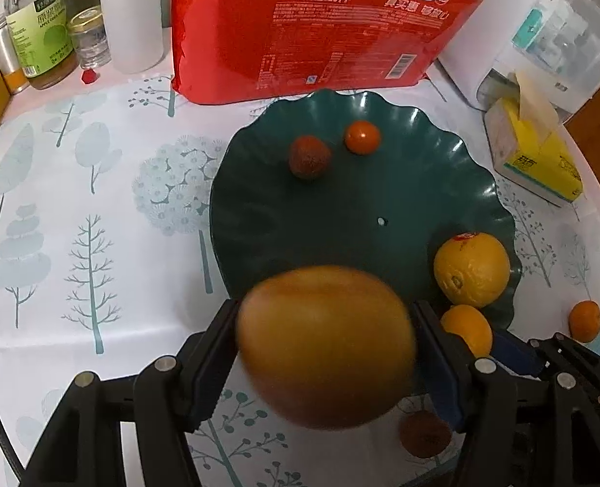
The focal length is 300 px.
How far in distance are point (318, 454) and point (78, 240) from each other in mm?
211

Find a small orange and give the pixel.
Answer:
(467, 328)

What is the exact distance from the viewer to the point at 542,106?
0.22m

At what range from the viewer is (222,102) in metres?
0.23

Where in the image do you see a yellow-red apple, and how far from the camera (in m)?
(326, 345), 0.069 m

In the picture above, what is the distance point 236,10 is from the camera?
0.14m

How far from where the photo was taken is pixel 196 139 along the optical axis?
22.1 centimetres

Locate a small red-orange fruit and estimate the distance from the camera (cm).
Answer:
[363, 137], 21.8 cm

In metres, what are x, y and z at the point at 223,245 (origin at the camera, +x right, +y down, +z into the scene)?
(-0.043, 0.001, 0.167)

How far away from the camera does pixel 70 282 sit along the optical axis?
15.9cm

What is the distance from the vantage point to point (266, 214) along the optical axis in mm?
195

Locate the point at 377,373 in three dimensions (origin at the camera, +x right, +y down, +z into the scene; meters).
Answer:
(0.020, 0.034, 0.071)

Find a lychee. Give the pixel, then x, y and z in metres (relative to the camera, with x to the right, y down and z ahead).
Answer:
(309, 158), at (0.006, -0.058, 0.198)

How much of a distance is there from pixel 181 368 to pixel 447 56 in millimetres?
439

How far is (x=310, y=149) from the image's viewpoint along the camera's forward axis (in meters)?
0.20

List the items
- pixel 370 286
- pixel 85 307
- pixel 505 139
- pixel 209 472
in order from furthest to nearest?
pixel 505 139
pixel 85 307
pixel 209 472
pixel 370 286

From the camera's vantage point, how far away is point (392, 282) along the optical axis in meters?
0.20

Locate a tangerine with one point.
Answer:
[585, 321]

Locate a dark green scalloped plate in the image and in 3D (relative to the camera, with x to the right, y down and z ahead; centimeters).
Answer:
(372,192), at (5.5, -3.9, 22.1)

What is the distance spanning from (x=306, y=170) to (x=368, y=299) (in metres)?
0.14

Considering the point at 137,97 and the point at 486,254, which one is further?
the point at 137,97

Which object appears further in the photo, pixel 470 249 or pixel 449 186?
pixel 449 186

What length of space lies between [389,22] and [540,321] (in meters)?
0.30
